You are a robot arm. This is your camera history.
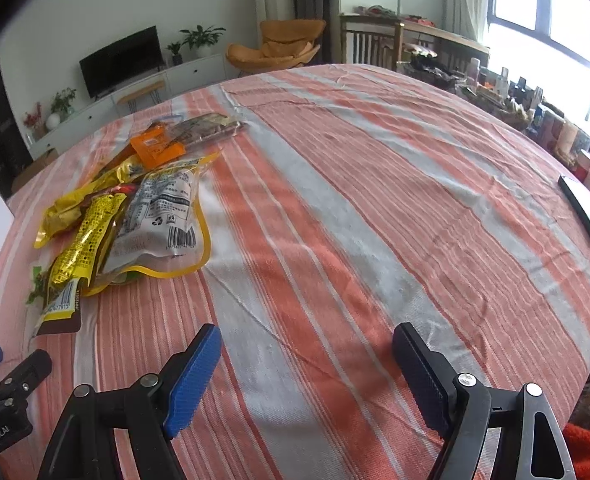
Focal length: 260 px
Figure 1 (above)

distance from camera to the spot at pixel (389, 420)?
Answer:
The spot at pixel (389, 420) sits about 8.5 cm away.
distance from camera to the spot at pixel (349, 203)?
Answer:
I'd say 17.6 cm.
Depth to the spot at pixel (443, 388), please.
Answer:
The depth is 6.1 cm.
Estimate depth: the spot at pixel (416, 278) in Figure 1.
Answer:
Close to 13.2 cm.
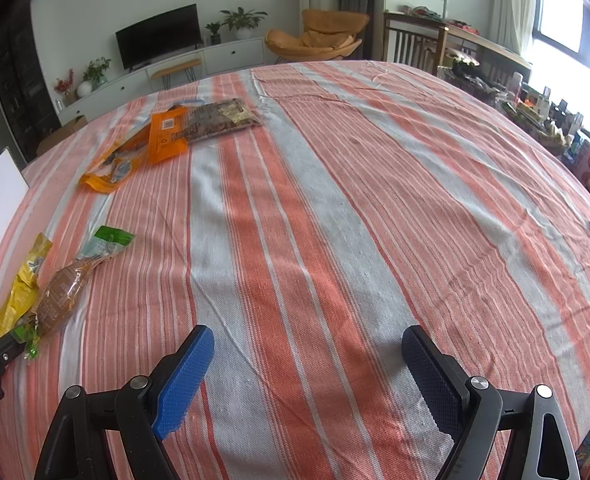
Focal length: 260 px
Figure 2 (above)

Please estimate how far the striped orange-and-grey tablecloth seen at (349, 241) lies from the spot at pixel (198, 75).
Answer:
That's roughly 271.6 cm.
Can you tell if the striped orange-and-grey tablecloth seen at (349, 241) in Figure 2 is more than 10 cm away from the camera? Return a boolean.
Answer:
True
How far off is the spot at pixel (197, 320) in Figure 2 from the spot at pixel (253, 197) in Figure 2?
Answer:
The distance is about 9.3 cm.
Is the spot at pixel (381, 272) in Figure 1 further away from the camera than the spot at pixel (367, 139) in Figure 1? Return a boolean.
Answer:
False
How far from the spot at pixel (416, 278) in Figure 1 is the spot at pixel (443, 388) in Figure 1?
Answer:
The distance is about 7.9 cm.
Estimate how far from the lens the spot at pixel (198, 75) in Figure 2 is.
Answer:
Somewhere near 207.0 cm.
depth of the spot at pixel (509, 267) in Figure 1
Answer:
It's about 12.9 cm away.
